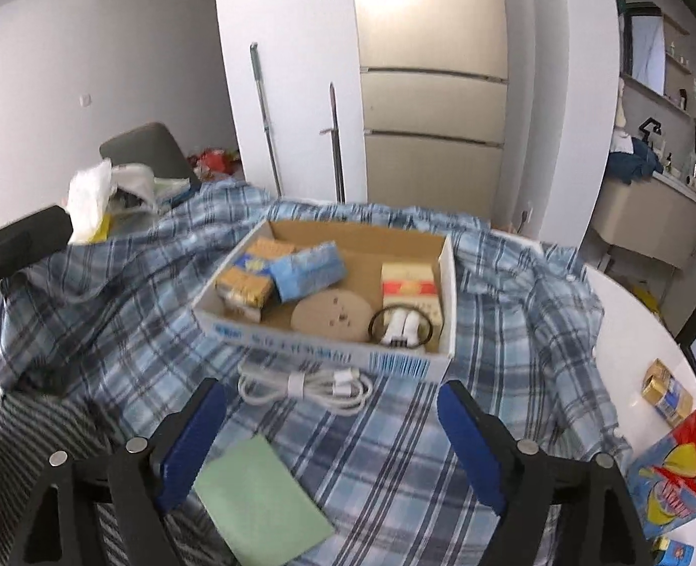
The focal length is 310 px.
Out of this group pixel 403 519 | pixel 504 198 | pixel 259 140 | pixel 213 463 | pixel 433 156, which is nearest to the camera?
pixel 403 519

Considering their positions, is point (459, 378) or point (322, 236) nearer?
point (459, 378)

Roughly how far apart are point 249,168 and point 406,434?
197.9cm

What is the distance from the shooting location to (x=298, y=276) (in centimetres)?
29.8

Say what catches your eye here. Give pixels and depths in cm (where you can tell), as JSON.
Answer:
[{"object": "white cable", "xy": [306, 385]}, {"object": "green cloth", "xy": [262, 503], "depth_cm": 16.8}, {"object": "chair", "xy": [146, 153], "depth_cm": 86.2}, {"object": "gold packet", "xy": [668, 398]}, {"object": "blue tissue pack", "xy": [310, 270], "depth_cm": 31.0}]

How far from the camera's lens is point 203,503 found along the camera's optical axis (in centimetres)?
16.0

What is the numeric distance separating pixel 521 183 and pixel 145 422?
1796 millimetres

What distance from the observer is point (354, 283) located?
0.355 m

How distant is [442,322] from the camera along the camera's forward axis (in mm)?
286

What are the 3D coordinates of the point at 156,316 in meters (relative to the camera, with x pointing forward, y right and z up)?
(0.307, -0.222, -0.037)

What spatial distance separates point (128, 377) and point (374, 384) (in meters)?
0.252

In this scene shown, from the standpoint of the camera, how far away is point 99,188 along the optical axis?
0.382 meters

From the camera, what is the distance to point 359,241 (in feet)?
1.289

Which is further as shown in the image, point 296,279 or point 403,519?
point 296,279

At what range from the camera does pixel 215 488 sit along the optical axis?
0.171 meters

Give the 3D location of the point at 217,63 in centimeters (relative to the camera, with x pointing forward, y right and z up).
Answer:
(257.4, -140.7, 250.9)

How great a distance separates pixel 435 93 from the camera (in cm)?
89.5

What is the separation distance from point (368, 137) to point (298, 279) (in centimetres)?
95.4
